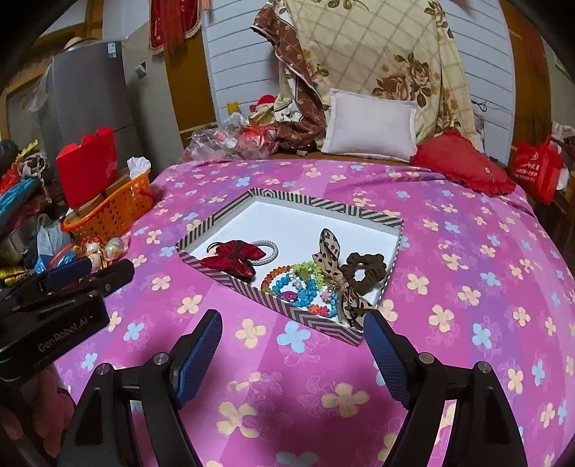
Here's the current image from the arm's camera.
Operator: The white floor seen at (287,230) or the pink flowered bedspread seen at (449,287): which one is nearer the camera?
Robot: pink flowered bedspread
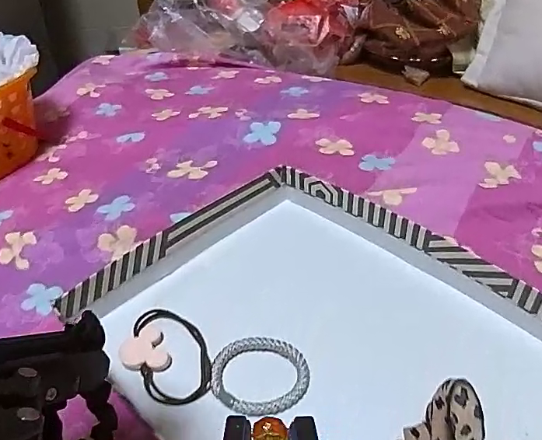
Operator: The point at (168,274) or the point at (82,382): which one is nearer the camera?
Robot: point at (82,382)
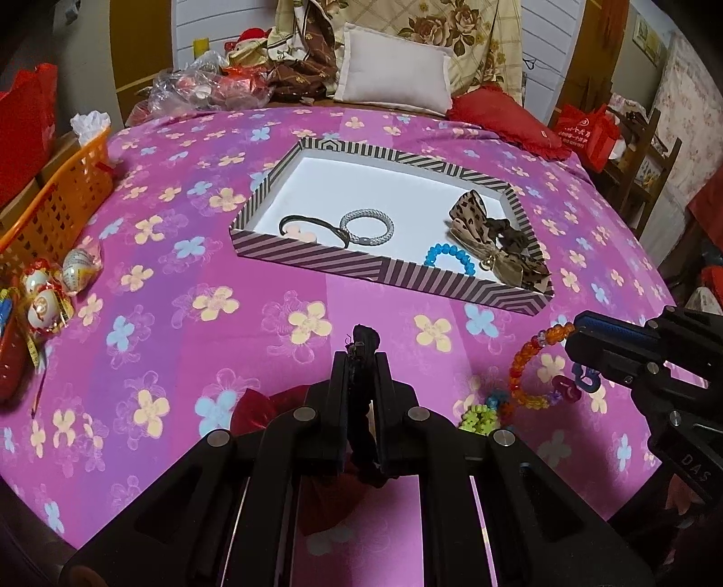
Operator: The dark red-and-black scrunchie seen at (361,406) or the green flower clip seen at (478,415): which one is nearer the camera?
Robot: dark red-and-black scrunchie
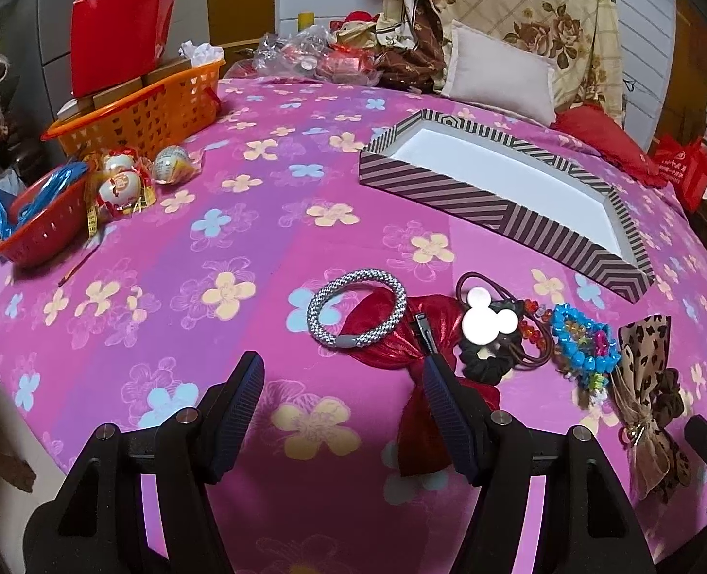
Operator: The red bow seen at (393,343) or the point at (277,248): which one is nearer the camera?
Robot: red bow seen at (393,343)
